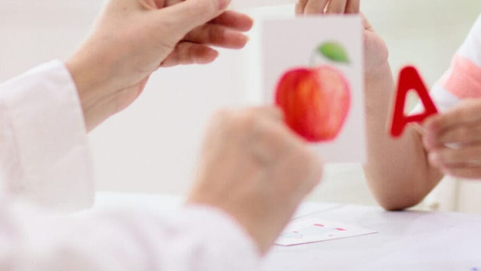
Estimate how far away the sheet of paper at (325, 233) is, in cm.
170.9
